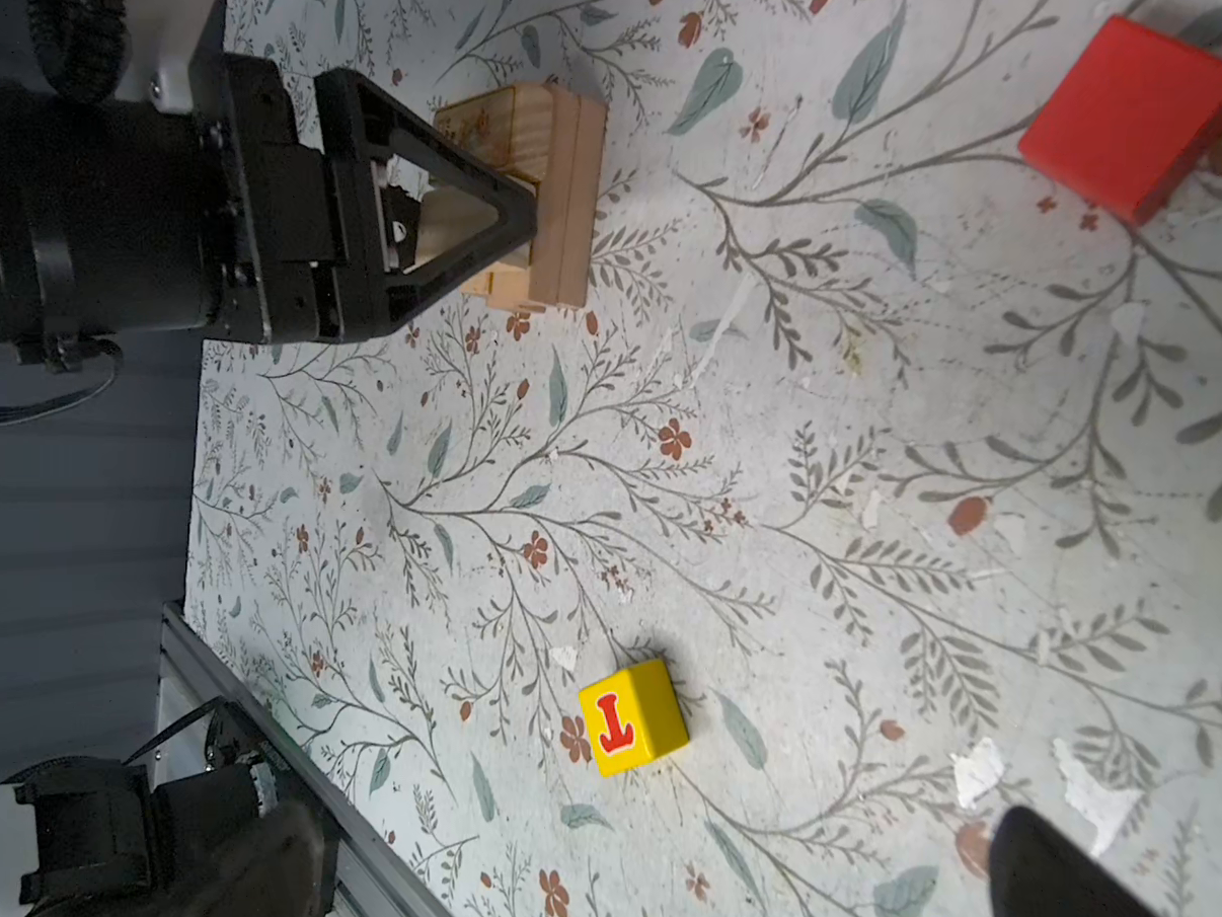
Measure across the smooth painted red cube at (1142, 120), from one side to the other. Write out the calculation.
Actual size ~ 3.2 cm
Edge pixels: (1072, 69), (1197, 159)
Size in pixels = sqrt((1197 - 1072)**2 + (159 - 69)**2) = 154 px
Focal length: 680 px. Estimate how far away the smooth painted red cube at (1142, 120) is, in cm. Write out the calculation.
Depth = focal length * actual size / size in pixels = 680 * 3.2 / 154 = 14.1 cm
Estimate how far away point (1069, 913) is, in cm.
7.9
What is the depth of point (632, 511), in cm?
25.8
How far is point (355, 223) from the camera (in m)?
0.183
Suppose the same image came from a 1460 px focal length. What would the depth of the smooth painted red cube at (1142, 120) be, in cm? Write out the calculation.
Depth = focal length * actual size / size in pixels = 1460 * 3.2 / 154 = 30.3 cm
